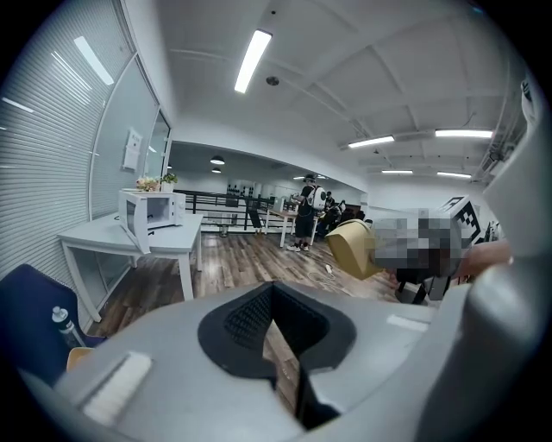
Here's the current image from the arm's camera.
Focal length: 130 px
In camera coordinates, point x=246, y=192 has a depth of 472cm.
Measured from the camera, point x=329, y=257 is 258cm away.
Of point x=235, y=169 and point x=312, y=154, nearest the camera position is point x=312, y=154.
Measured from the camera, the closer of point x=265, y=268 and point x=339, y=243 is point x=339, y=243.
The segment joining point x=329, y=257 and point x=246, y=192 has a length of 356cm.
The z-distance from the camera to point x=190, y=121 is 224cm.
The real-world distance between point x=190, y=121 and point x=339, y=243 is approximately 363cm.
